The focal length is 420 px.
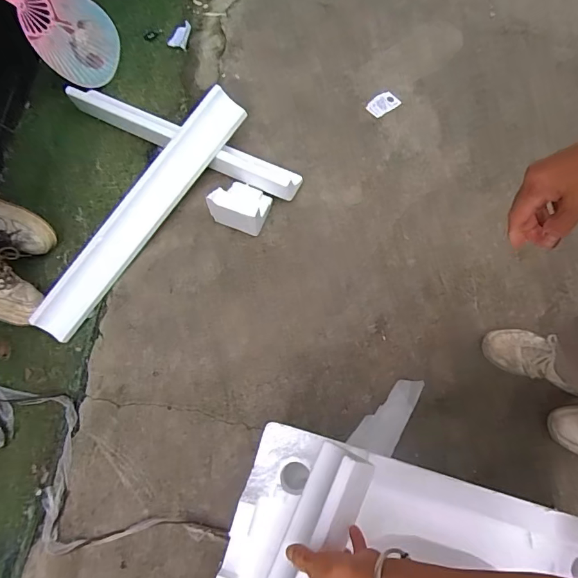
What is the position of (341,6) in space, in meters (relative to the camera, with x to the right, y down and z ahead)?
(0.155, -0.837, 1.258)

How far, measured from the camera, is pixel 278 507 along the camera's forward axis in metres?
0.640

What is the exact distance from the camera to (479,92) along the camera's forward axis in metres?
1.147

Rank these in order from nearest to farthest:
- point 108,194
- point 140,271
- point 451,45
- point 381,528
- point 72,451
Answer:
point 381,528 → point 72,451 → point 140,271 → point 108,194 → point 451,45

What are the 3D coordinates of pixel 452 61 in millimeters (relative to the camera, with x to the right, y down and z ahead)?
(464, -646, 1204)

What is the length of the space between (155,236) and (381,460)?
2.331 ft

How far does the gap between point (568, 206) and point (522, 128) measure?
2.843ft

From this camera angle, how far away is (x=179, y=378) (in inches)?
36.49

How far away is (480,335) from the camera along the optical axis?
0.941 meters

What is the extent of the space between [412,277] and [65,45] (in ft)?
3.509

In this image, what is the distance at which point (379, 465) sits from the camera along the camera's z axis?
2.038 feet

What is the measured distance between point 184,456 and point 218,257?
1.458 feet

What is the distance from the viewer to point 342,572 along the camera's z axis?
0.374m

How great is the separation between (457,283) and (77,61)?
1134 mm

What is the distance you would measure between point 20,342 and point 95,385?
241 mm

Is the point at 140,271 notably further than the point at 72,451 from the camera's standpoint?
Yes

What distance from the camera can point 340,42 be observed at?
47.49 inches

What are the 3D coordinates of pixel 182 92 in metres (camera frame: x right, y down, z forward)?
(-0.294, -0.543, 1.174)

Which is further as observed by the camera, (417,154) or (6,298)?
(417,154)

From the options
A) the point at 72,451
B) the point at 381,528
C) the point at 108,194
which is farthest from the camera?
the point at 108,194

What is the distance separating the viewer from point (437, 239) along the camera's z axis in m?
1.012

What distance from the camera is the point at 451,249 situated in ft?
3.304

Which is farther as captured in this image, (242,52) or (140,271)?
(242,52)
